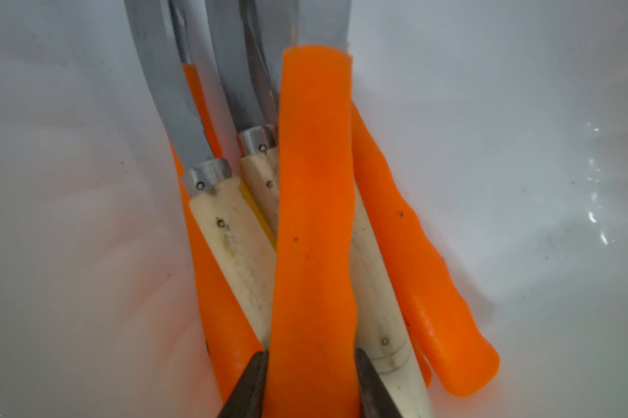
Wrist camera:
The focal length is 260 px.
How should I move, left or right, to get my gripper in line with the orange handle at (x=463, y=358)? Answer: right
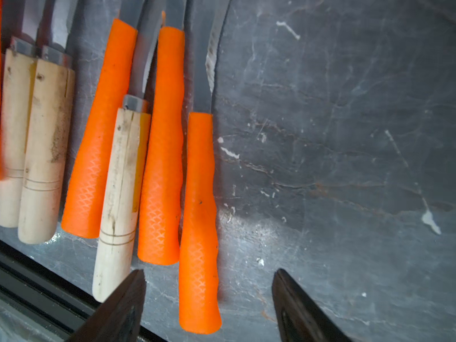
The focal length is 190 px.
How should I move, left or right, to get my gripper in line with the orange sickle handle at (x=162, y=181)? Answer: left
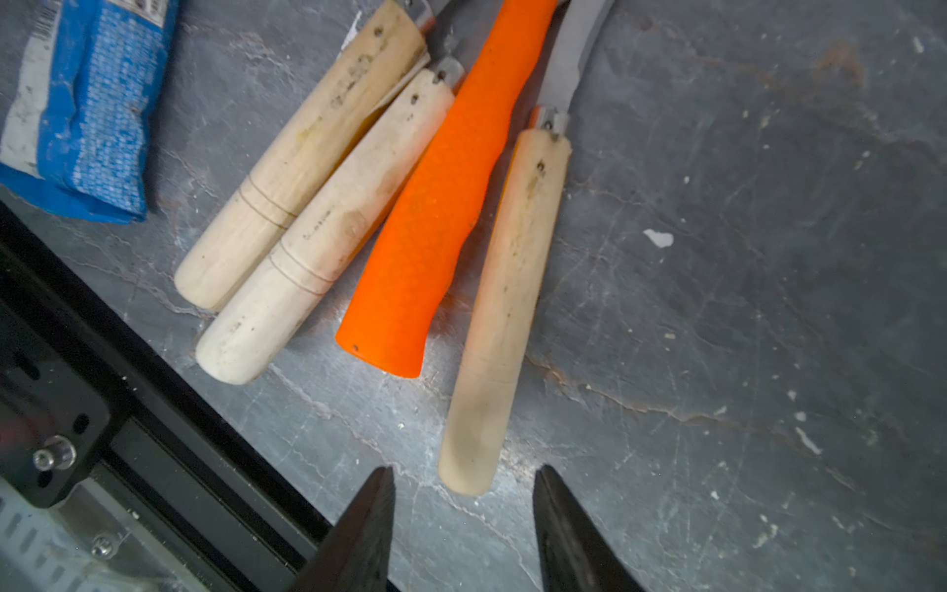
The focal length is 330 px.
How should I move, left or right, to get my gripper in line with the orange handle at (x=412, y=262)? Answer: left
